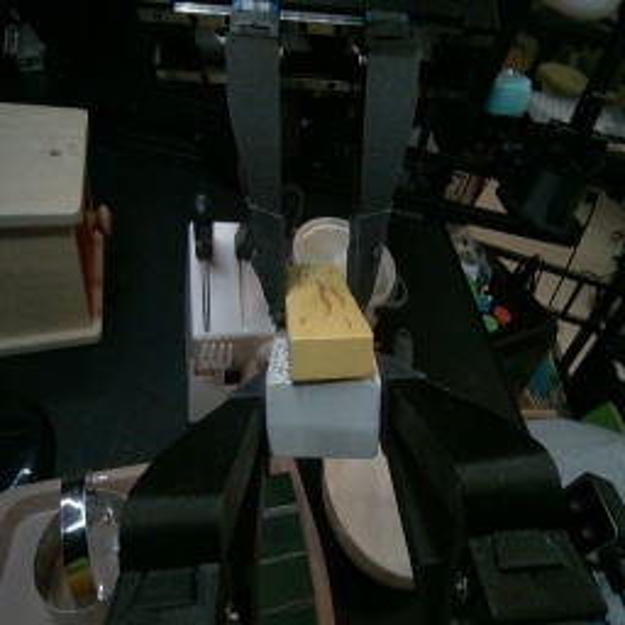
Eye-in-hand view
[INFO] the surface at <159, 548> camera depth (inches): 2.7
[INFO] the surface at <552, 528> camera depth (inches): 2.8
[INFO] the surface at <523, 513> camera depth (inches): 2.8
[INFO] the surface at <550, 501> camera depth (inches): 2.8
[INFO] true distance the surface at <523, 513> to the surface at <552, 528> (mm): 6
